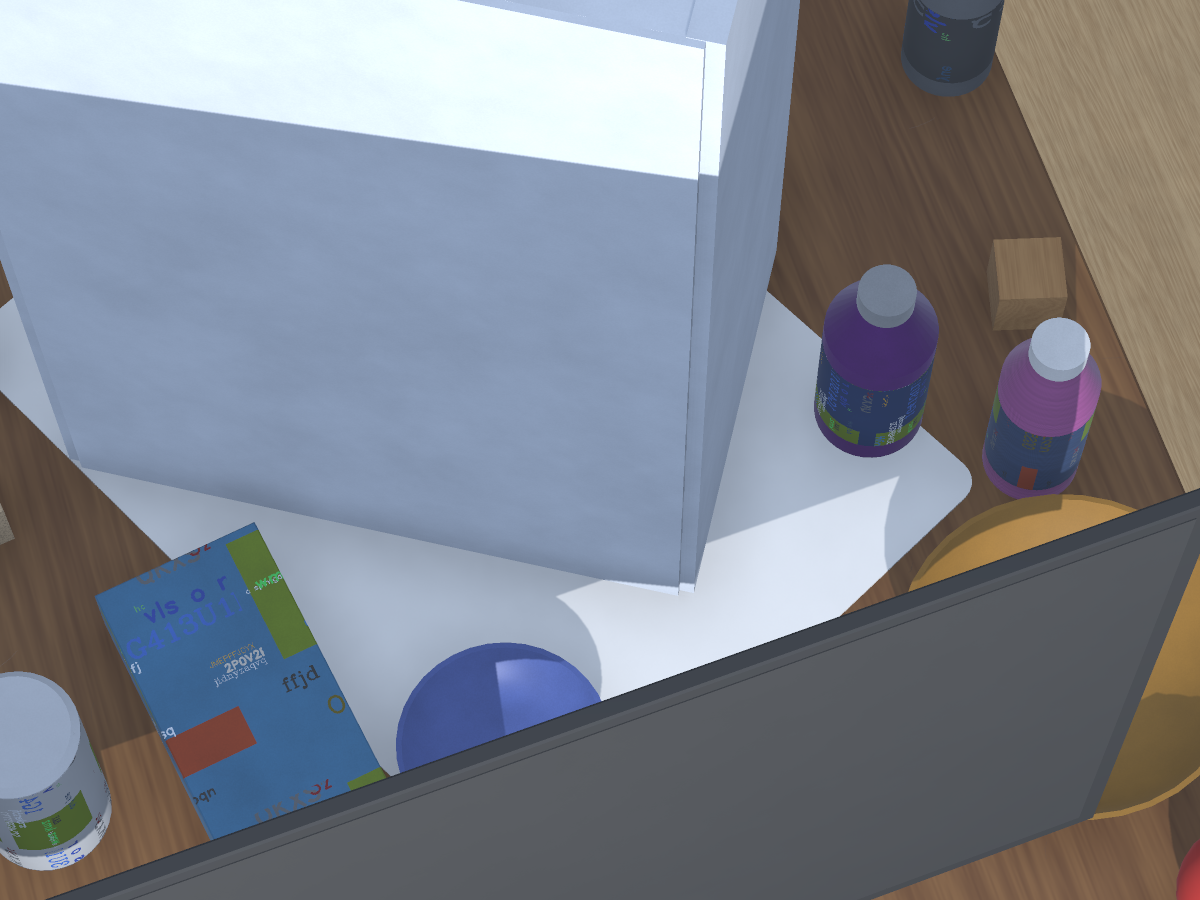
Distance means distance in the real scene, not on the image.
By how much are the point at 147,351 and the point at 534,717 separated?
28.4 cm

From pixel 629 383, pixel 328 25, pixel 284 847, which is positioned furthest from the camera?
pixel 629 383

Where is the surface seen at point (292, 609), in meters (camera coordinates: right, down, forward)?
(-0.160, 0.083, 1.750)

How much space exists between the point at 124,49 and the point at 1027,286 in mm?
617

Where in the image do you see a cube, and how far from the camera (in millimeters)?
(1026, 282), 1836 millimeters

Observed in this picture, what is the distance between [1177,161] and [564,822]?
1.581 meters

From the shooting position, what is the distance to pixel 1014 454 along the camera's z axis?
5.831 ft

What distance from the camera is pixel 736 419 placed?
1840 mm

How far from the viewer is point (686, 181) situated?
1.391 m

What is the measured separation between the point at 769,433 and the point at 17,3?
23.10 inches

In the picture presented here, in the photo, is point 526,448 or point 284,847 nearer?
point 284,847

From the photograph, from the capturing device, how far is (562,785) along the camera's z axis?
1280 millimetres

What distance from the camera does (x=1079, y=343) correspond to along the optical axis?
170.7cm

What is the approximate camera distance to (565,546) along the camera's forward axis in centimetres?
177.1

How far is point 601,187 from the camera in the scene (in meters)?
1.412

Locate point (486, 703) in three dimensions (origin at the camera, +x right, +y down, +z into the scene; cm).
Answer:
(-6.0, 13.3, 176.6)

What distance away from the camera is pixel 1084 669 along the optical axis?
4.576 ft

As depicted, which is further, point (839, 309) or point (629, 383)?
point (839, 309)
